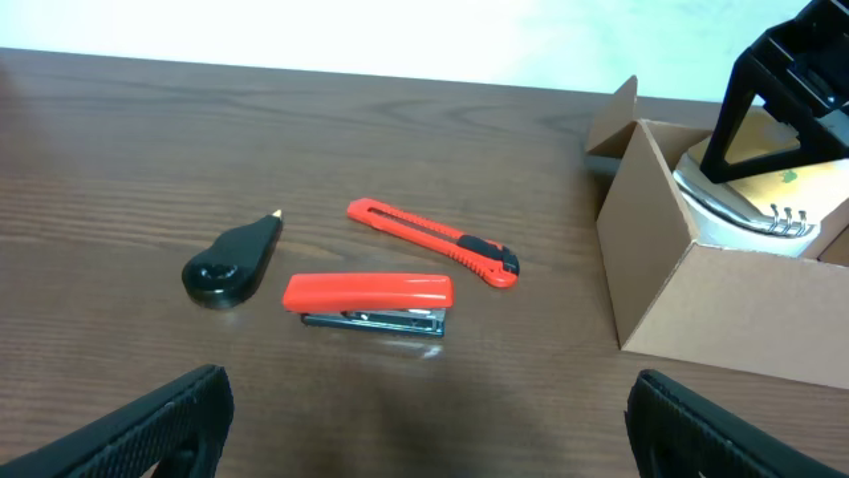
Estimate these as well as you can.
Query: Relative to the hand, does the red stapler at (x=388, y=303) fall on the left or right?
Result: left
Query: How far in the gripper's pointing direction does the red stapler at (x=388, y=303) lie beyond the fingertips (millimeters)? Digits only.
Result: 142
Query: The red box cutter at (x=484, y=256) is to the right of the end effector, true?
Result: yes
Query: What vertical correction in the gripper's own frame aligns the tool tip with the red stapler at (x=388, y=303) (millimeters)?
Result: 74 down
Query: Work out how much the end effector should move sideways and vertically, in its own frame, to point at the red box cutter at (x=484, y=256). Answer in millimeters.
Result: 42 right, 80 down
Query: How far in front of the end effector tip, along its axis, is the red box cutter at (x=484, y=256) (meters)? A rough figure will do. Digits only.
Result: 0.21
